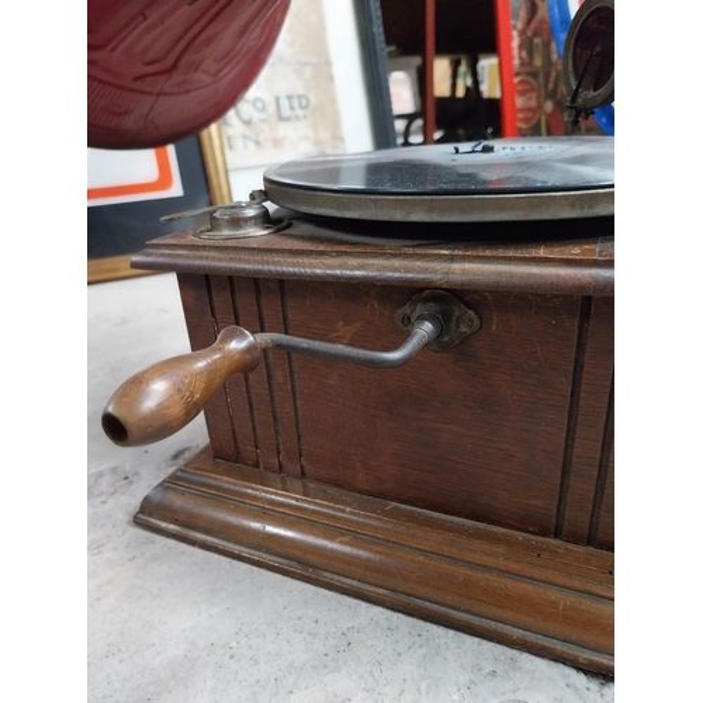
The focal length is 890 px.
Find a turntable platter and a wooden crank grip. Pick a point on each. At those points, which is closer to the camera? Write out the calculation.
Turntable platter: pixel (454, 182), depth ≈ 50.1 cm
Wooden crank grip: pixel (176, 390), depth ≈ 40.3 cm
Compare the depths: 40.3 < 50.1
Closer: wooden crank grip
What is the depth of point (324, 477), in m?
0.58
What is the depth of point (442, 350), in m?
0.50
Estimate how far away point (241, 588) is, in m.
0.55
